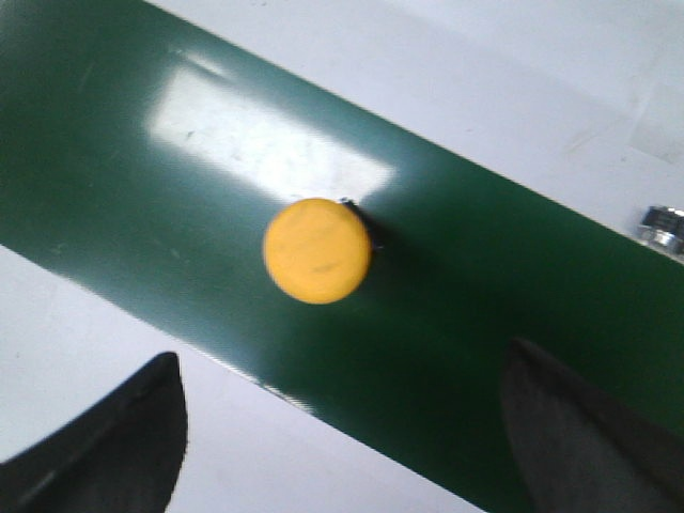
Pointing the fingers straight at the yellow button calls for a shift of 0.9 centimetres to the left and 1.9 centimetres up.
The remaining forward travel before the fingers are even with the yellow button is 4.2 centimetres.
